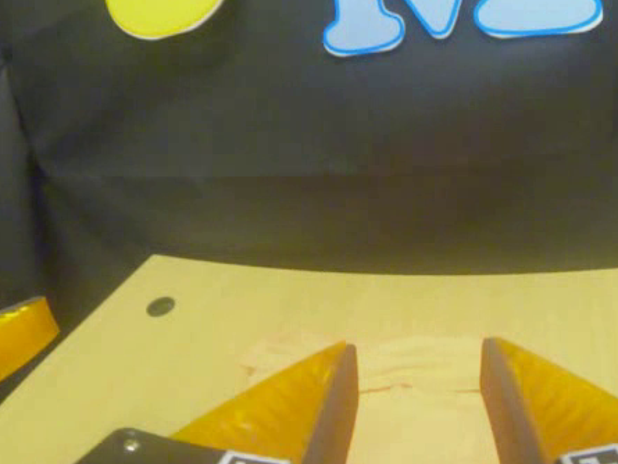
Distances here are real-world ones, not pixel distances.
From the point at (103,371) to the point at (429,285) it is 19.5 in.
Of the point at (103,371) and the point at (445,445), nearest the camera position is the point at (445,445).
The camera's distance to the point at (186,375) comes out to 21.4 in.
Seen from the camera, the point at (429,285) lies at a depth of 23.2 in.
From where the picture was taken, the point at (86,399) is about 20.6 in away.
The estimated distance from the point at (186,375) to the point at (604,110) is 24.8 in.
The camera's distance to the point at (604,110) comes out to 15.6 in.
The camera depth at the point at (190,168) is 27.4 in.
